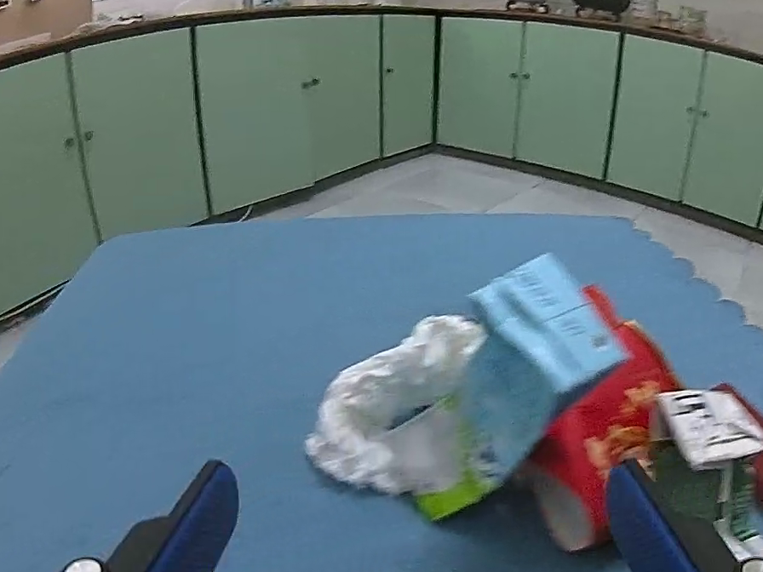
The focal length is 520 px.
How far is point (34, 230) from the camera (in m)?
1.164
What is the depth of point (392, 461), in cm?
24.3
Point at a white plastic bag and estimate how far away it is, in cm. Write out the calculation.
Pixel: (369, 443)
Endpoints: (377, 489), (403, 341)
Size in the image = √((403 − 377)² + (489 − 341)²) = 150 px
True size ≈ 7.2 cm
Depth = focal length × true size / size in the image = 520 × 7.2 / 150 = 25.0 cm
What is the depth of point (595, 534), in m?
0.183
